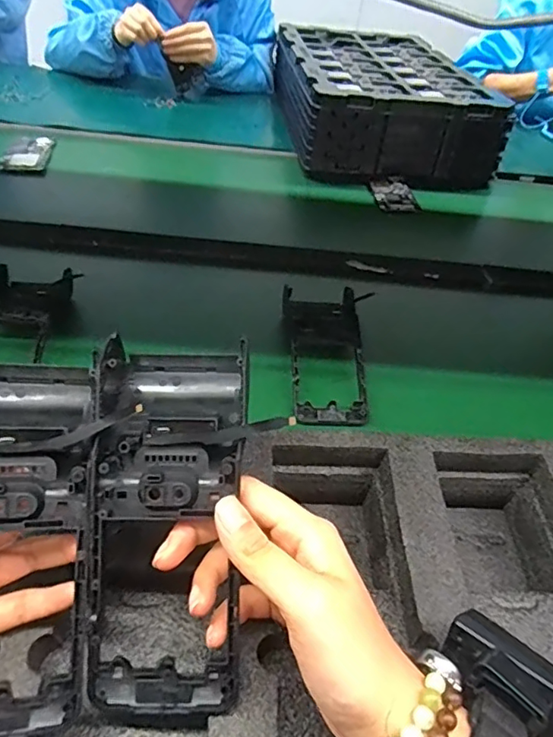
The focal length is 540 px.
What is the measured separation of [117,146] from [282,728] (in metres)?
0.895

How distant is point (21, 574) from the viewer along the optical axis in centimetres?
28.4

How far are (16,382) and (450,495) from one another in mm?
313

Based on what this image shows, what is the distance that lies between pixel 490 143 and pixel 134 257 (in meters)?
0.609

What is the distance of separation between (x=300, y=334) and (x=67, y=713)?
1.234ft

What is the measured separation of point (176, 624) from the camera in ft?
1.030

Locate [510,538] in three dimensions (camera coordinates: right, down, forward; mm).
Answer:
(182, 132, 424)

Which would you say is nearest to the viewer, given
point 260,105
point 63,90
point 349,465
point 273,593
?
point 273,593

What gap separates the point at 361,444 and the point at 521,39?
1167mm

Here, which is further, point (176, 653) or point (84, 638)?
point (176, 653)

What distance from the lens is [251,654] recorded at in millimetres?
287

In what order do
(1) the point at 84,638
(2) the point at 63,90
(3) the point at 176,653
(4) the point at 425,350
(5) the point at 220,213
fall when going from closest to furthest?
(1) the point at 84,638, (3) the point at 176,653, (4) the point at 425,350, (5) the point at 220,213, (2) the point at 63,90

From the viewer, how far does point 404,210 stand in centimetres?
83.8

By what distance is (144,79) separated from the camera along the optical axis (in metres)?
1.194

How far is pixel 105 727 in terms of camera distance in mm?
277

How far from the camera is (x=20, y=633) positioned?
0.280 meters

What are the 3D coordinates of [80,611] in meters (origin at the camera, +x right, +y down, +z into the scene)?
(-0.093, 0.115, 0.258)

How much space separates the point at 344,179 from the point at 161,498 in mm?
749

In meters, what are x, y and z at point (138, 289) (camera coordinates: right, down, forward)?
(-0.172, -0.098, 0.680)

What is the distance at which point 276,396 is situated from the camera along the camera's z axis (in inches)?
21.82

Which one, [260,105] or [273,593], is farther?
[260,105]

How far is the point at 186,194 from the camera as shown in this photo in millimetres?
858
